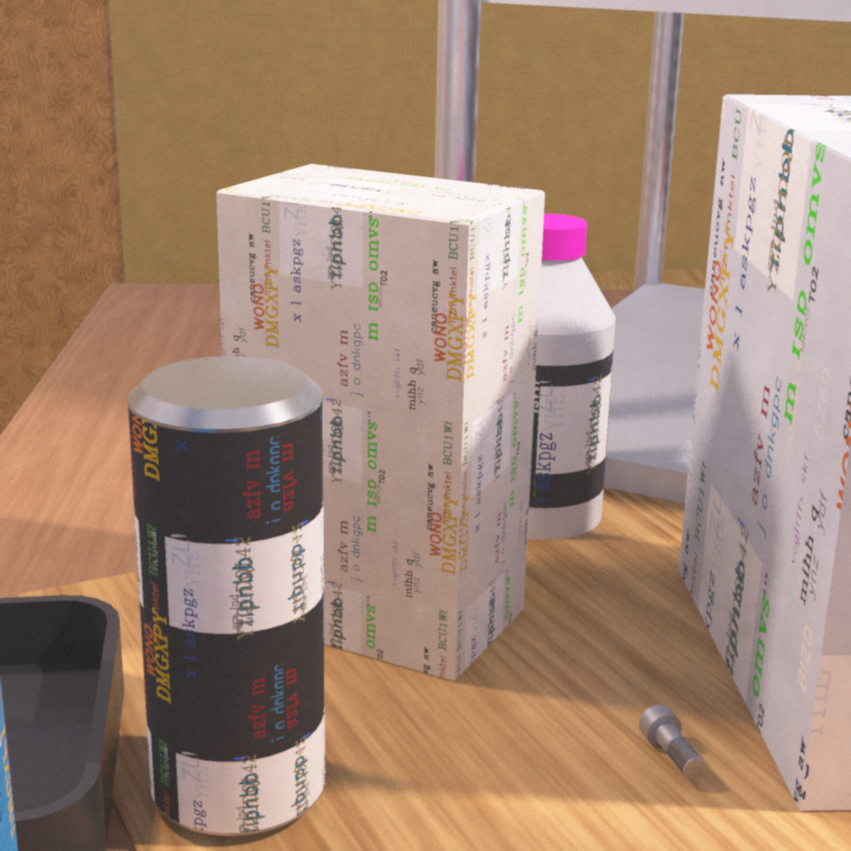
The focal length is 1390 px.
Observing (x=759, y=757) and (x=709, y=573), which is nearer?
(x=759, y=757)

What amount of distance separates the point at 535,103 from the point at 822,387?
11.401ft

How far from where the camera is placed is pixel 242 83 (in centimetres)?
357.5

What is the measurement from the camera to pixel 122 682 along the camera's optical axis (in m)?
0.474

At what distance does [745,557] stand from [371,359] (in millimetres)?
146

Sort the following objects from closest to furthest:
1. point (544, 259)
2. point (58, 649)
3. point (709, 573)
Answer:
1. point (58, 649)
2. point (709, 573)
3. point (544, 259)

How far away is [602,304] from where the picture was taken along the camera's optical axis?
1.927ft

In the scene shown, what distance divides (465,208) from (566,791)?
188 millimetres

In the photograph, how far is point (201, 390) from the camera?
374 millimetres

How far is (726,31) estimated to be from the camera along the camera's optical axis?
3.814 metres

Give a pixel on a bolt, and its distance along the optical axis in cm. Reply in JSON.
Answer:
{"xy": [671, 739], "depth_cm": 44.4}

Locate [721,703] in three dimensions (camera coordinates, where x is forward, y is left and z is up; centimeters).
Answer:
(48.3, -10.3, -9.6)

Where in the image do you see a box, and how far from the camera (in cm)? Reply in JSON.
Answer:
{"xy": [402, 390], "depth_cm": 46.4}

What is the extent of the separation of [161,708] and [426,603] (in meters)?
0.119

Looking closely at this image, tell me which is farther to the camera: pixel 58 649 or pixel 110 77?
pixel 110 77

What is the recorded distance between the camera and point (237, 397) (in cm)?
36.9

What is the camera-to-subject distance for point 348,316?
0.465 metres

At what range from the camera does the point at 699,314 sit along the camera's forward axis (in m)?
0.888

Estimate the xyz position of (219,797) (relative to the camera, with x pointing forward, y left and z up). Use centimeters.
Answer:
(39.8, 5.9, -10.7)
